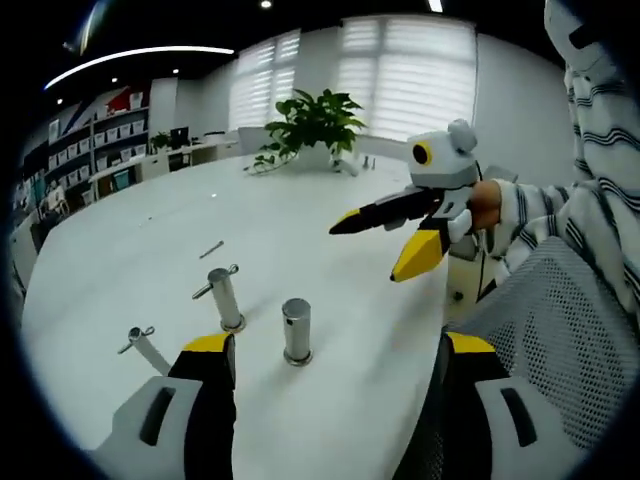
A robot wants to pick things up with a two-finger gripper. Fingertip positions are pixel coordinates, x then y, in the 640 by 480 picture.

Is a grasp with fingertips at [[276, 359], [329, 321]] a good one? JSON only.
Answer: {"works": true}

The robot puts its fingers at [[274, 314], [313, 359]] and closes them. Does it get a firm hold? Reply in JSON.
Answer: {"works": true}

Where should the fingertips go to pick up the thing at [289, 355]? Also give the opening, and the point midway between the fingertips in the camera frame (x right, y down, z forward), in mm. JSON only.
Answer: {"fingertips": [[270, 333], [323, 334]], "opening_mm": 41, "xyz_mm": [-29, 69, 152]}

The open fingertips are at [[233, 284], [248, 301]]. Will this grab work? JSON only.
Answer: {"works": true}

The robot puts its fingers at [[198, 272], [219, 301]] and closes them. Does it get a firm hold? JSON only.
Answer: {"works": false, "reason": "finger_hits_object"}

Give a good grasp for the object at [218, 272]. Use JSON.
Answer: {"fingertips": [[182, 320], [262, 285]]}

